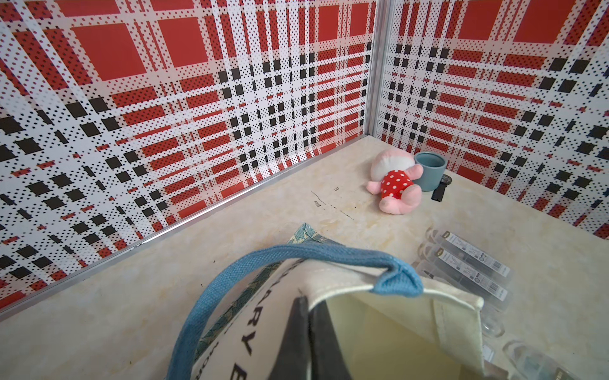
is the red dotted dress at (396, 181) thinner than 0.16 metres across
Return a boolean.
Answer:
true
